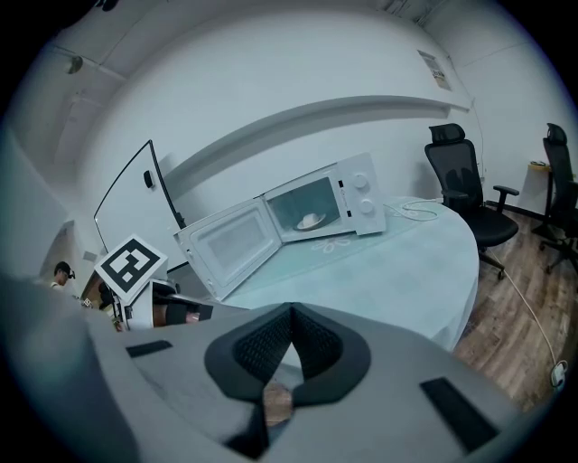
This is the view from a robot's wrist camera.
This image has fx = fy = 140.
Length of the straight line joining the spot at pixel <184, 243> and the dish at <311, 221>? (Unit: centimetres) 45.5 centimetres
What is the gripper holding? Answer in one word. Nothing
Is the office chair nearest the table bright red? No, it's black.
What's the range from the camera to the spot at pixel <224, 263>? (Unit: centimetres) 41.8 centimetres
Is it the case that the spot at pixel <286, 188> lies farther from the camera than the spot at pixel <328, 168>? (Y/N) Y
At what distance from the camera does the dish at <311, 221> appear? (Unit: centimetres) 56.0 centimetres
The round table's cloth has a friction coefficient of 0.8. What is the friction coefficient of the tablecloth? It is 0.8.
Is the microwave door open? Yes, the microwave door is open.
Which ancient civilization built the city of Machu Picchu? Machu Picchu was built by the Inca civilization.
